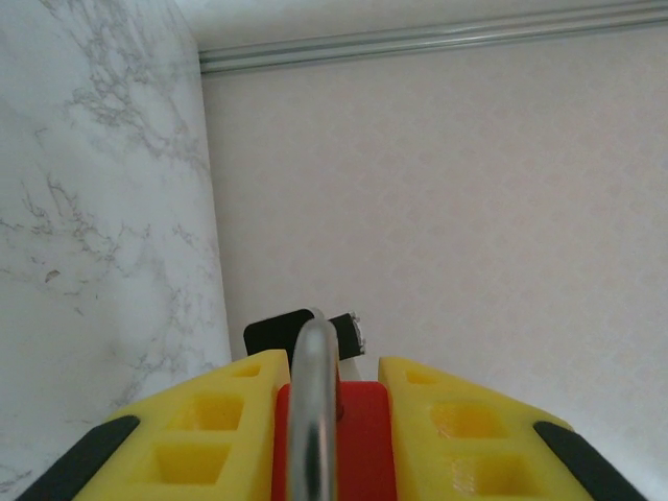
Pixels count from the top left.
Depth estimate for the point at 273,256, please.
71.8 cm
which one closer to camera, the point at 34,326 or the point at 280,127?
The point at 34,326
The point at 662,277: less than 40 cm from camera?
No
